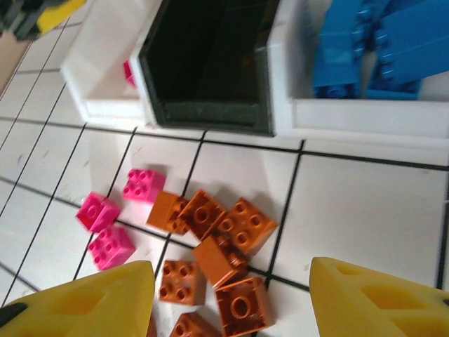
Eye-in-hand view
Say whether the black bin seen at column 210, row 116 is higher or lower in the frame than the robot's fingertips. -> The black bin seen at column 210, row 116 is higher in the frame.
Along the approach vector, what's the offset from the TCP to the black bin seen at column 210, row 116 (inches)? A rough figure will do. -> Measured along the approach axis, the fingertips are short of the black bin seen at column 210, row 116 by 6 in.
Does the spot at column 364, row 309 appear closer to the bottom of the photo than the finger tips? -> Yes.
